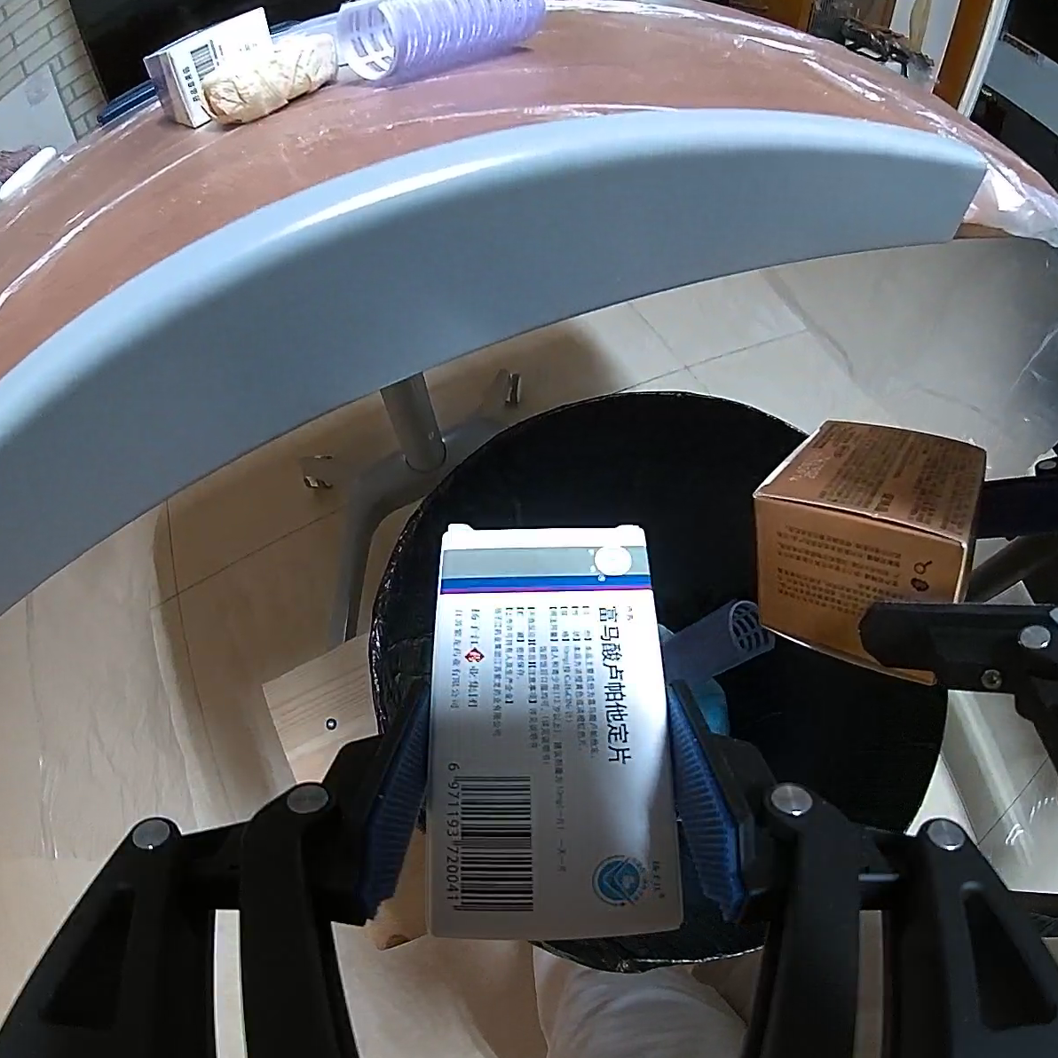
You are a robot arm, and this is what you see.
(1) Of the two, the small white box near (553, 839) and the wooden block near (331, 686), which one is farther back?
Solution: the wooden block
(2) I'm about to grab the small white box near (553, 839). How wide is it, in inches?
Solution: around 1.9in
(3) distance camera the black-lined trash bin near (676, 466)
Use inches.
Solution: around 10.3in
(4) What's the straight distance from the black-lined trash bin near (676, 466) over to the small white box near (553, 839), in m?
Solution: around 0.206m
